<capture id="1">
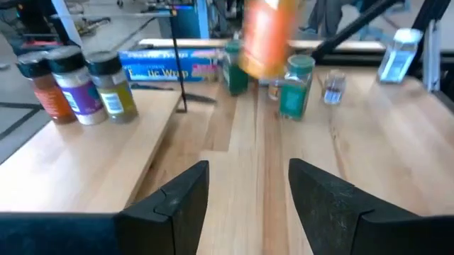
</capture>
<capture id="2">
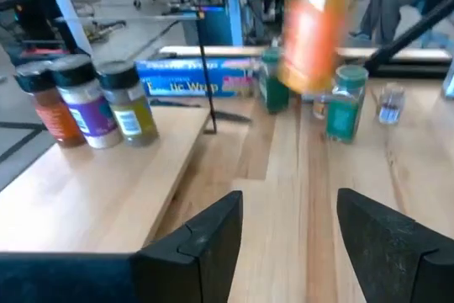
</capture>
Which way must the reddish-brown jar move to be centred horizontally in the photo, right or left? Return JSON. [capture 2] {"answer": "right"}
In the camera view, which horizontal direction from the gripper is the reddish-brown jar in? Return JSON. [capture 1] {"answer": "left"}
